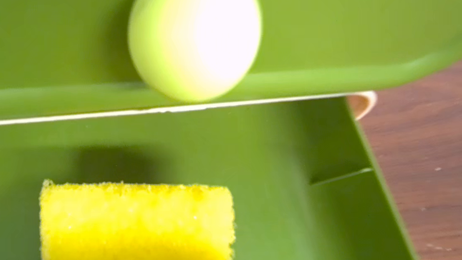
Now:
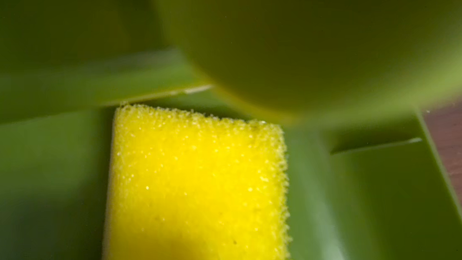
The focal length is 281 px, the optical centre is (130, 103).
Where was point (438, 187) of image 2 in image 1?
[387, 215]
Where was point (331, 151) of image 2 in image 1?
[310, 182]
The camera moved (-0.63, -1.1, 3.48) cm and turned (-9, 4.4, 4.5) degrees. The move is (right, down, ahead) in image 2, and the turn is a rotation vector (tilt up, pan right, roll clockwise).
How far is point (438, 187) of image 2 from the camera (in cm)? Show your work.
In image 1: (387, 215)
Lens distortion: small, but non-square pixels can throw off triangulation
Depth by eye ≈ 10.0 cm
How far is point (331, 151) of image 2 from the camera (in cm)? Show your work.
In image 1: (310, 182)
Lens distortion: small, but non-square pixels can throw off triangulation
Depth by eye ≈ 13.2 cm
